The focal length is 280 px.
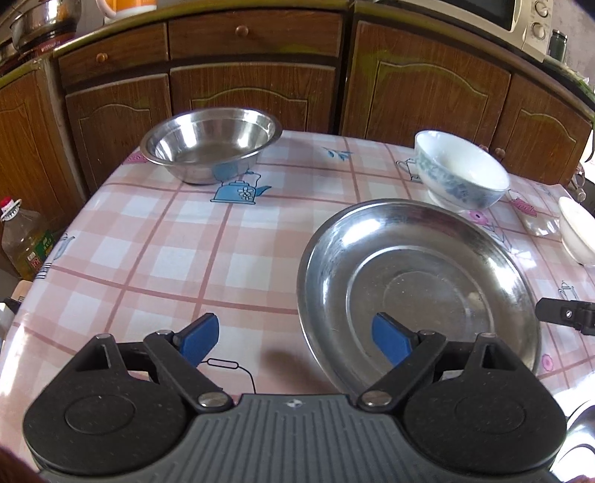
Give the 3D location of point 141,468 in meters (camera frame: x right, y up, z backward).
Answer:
(-0.029, -0.041, -0.034)

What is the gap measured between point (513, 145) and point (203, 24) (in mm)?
760

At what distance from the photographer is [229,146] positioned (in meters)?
0.33

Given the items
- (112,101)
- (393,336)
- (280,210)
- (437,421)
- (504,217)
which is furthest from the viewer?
(112,101)

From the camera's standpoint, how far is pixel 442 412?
0.05 meters

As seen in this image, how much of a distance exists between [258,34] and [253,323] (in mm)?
533

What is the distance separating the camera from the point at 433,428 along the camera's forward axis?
4.6 cm

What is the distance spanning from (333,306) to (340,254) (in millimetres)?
45

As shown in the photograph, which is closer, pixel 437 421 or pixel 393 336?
pixel 437 421

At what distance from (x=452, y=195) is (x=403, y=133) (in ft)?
1.17

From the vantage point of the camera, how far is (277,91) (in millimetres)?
509

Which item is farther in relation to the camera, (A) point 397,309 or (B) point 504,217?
(B) point 504,217

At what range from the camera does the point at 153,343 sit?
0.08 m

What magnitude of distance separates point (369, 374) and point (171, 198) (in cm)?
25.4

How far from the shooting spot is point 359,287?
0.21m

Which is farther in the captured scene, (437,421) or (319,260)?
(319,260)

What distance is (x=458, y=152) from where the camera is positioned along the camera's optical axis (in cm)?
30.7

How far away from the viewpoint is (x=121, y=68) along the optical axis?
45.0cm

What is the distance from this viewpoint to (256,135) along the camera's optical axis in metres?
0.32

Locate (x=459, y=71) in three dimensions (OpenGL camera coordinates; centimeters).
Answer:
(34.0, 38.1, -41.0)

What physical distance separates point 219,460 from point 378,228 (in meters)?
0.22

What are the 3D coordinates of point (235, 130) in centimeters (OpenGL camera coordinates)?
(-7.9, 16.1, -33.2)

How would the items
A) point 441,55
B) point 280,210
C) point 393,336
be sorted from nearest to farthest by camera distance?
point 393,336 → point 280,210 → point 441,55
